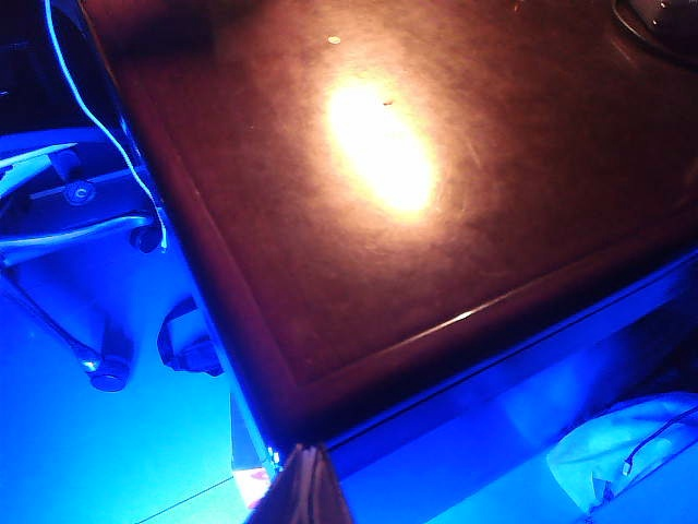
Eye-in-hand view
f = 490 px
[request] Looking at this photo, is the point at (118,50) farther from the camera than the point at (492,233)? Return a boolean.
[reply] true
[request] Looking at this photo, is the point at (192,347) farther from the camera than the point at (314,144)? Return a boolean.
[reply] true
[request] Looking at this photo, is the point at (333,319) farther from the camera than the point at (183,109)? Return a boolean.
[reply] false
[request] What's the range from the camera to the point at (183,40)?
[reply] Roughly 33.3 centimetres.
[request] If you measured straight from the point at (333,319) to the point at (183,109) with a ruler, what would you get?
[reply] That's roughly 16.6 centimetres.
